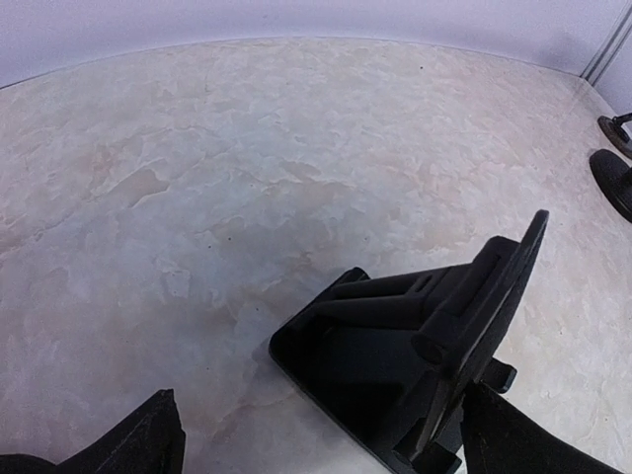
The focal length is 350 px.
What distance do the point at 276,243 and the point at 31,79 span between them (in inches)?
13.35

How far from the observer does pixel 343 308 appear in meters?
0.14

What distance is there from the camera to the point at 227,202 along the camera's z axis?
0.713 feet

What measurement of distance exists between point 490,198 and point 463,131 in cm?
8.1

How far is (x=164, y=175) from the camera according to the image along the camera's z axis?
0.726ft

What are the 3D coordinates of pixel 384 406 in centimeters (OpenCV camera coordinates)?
(3.3, 8.3, 15.5)

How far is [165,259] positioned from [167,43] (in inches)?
11.43

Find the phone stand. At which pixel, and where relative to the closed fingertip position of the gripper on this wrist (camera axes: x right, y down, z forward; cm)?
[395, 346], offset (3.9, 0.6, 7.8)

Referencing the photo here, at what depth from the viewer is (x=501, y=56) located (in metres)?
0.48

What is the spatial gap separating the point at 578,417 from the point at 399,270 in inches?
6.79

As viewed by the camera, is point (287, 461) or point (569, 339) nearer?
point (287, 461)

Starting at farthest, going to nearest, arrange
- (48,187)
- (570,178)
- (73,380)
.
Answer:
(570,178) > (48,187) > (73,380)

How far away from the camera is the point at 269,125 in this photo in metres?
0.26

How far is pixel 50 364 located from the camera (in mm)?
144

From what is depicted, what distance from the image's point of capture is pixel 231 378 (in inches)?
6.42

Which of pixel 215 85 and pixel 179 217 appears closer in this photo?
pixel 179 217

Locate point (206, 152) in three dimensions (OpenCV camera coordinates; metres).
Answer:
(-0.079, -0.061, 0.237)

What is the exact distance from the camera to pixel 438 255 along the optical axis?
223 mm
